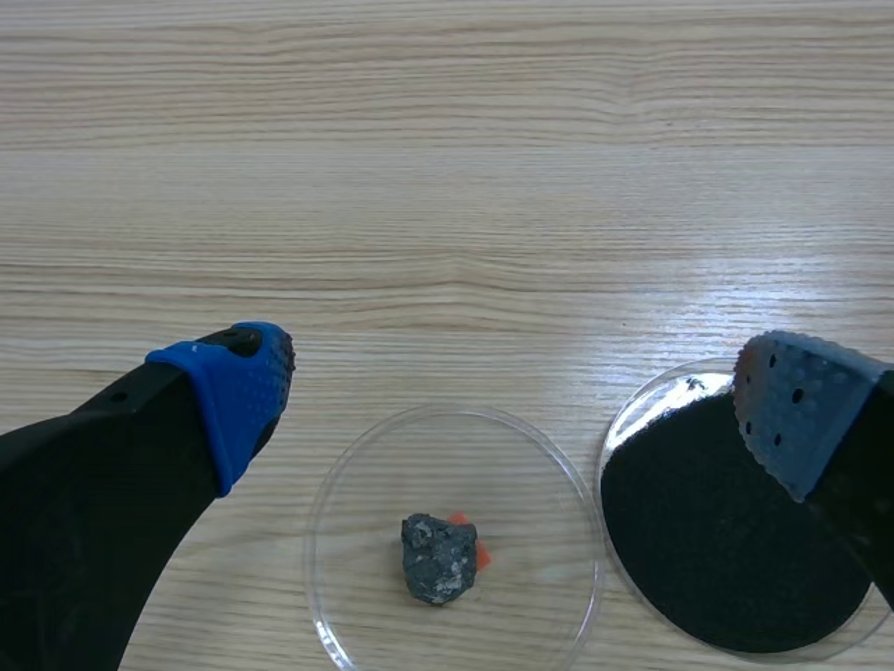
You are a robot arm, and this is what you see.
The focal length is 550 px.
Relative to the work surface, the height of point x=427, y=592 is 16 mm.
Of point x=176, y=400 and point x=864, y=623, point x=176, y=400 is higher.
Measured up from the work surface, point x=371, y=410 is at 0 mm.
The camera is 193 mm above the work surface.
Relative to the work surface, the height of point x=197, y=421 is 107 mm.
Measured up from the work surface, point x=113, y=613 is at 117 mm.
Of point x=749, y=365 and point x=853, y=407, point x=749, y=365 is lower.
